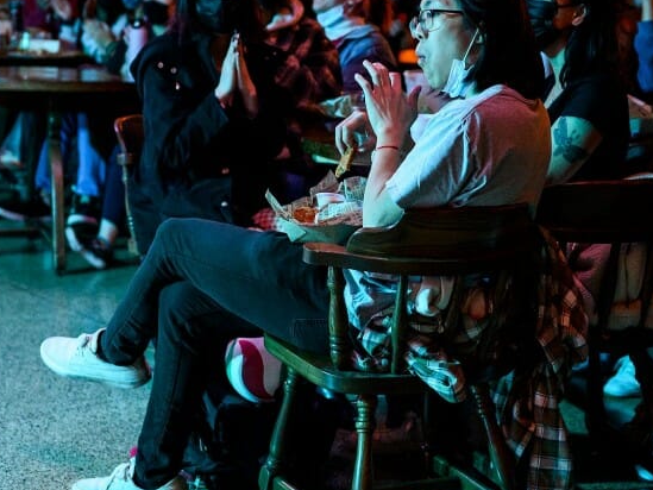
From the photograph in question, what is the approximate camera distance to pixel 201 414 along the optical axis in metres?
3.29

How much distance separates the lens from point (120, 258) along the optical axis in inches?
231

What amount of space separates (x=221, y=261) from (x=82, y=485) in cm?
70

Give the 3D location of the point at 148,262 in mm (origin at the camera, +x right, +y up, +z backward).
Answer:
(-420, -40, -3104)

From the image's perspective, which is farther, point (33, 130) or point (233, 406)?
point (33, 130)

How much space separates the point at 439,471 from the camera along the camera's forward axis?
3.30 m

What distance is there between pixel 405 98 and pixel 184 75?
113cm

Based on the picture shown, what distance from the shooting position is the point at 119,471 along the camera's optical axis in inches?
124

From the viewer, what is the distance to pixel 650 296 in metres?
3.13

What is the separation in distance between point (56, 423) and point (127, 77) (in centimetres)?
228

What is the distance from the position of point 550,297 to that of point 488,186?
0.36 metres

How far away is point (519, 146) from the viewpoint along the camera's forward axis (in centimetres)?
265

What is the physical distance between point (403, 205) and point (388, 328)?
11.3 inches

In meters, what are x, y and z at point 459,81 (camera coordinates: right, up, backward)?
(0.28, 0.35, -2.77)

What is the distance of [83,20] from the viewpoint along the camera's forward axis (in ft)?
24.8

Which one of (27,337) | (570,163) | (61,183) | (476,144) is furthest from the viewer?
(61,183)

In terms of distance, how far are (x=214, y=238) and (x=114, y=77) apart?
9.46 feet

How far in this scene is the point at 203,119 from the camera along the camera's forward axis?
3706 millimetres

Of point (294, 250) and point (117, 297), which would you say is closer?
point (294, 250)

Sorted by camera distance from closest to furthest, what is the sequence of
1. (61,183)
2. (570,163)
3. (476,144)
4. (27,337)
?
(476,144)
(570,163)
(27,337)
(61,183)

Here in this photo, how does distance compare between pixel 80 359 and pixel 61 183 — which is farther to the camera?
pixel 61 183

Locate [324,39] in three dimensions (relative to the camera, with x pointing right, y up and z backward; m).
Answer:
(-0.01, 0.79, -5.00)

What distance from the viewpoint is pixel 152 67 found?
12.4 feet
